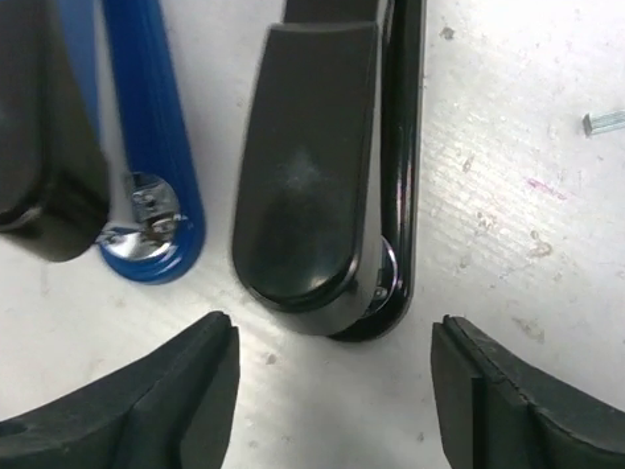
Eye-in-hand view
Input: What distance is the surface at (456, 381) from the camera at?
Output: It's roughly 12.2 centimetres from the lens.
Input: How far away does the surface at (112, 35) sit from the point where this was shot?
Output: Around 19.4 centimetres.
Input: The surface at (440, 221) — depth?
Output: 17.2 centimetres or so.
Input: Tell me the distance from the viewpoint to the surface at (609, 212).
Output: The camera is 16.0 centimetres from the surface at (609, 212).
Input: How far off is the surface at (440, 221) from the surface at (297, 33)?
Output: They're about 7.4 centimetres apart.
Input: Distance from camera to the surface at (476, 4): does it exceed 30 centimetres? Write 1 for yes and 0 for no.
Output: 0
